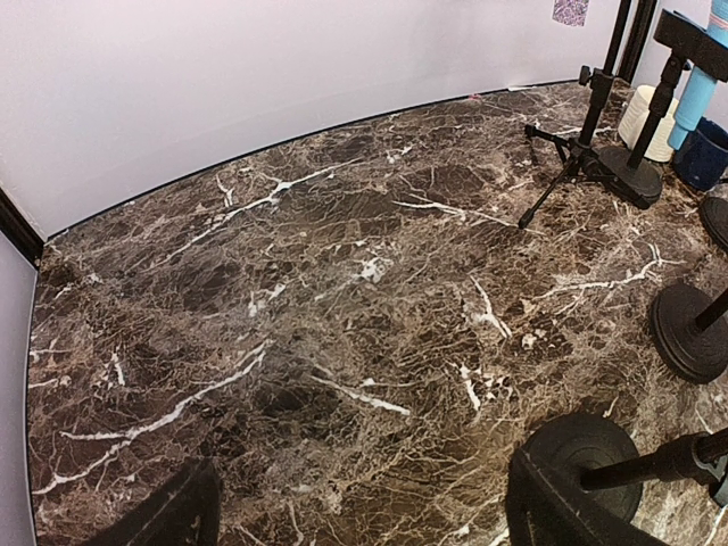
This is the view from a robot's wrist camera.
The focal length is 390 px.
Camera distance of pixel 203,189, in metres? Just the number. 0.462
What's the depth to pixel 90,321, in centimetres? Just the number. 35.6
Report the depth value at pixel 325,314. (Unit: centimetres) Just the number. 34.6
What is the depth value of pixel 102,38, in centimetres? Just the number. 32.2
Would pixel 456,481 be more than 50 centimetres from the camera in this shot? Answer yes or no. No
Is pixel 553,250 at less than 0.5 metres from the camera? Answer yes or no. Yes
